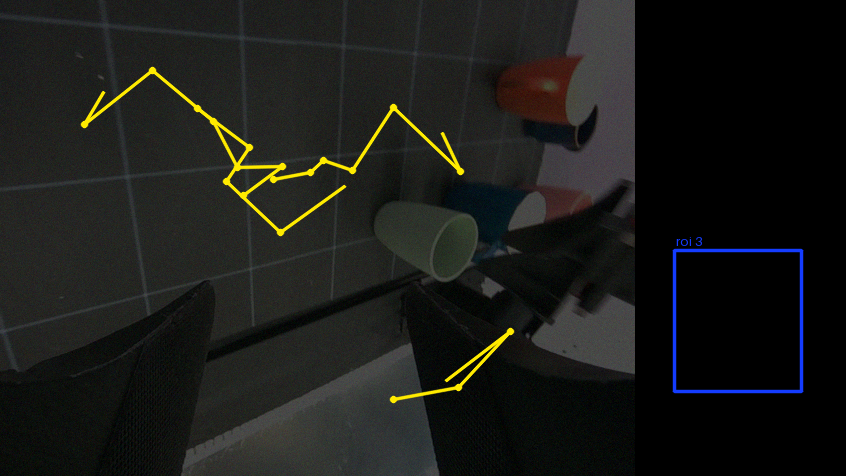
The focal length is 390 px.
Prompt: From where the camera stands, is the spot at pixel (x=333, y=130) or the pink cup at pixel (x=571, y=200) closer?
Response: spot at pixel (x=333, y=130)

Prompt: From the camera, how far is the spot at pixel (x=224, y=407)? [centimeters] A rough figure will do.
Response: 44

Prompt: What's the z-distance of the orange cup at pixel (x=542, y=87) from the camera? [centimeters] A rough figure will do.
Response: 46

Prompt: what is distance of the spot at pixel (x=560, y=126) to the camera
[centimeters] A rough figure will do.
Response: 57

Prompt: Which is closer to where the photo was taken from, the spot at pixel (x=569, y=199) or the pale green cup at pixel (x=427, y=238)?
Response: pale green cup at pixel (x=427, y=238)

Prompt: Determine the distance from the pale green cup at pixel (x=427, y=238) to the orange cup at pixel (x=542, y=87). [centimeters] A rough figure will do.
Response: 24

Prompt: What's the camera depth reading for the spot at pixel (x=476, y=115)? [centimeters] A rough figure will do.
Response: 54

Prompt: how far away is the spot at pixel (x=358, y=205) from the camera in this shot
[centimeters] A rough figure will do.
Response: 47

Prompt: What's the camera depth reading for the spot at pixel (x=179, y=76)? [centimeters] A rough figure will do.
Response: 31

